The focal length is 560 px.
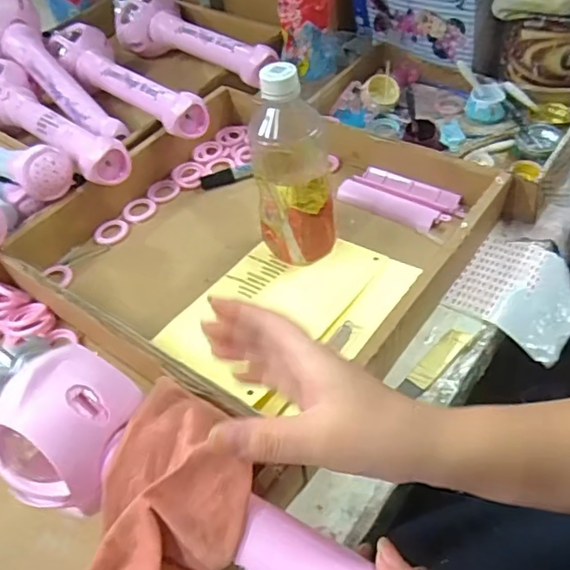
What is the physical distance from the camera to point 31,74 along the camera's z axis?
28.94 inches

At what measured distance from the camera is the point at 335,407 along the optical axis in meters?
0.275

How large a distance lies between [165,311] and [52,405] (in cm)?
24.2

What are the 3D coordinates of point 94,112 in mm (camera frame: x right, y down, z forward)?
(-231, -209, 682)

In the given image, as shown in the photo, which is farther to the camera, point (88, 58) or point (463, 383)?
point (88, 58)

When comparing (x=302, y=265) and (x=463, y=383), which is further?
(x=302, y=265)

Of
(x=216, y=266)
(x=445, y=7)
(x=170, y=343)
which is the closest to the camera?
(x=170, y=343)

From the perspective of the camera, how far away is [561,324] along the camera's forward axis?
1.639 ft

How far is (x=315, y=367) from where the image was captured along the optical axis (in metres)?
0.291

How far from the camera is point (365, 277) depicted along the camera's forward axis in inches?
21.16

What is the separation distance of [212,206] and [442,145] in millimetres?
268

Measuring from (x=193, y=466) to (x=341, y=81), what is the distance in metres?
0.529

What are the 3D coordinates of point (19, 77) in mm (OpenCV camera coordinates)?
(-350, -274, 746)

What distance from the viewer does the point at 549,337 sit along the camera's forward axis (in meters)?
0.499

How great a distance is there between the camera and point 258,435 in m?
0.267

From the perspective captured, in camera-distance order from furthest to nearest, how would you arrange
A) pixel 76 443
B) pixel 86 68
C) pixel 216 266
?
pixel 86 68
pixel 216 266
pixel 76 443

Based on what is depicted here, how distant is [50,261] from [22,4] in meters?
0.403

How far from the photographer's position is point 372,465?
0.893 ft

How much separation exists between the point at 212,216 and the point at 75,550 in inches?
13.94

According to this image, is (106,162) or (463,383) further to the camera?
(106,162)

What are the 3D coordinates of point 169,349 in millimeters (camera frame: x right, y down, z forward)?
(-104, 58, 508)

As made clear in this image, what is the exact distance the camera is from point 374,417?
27.5cm

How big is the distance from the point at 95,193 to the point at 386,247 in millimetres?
326
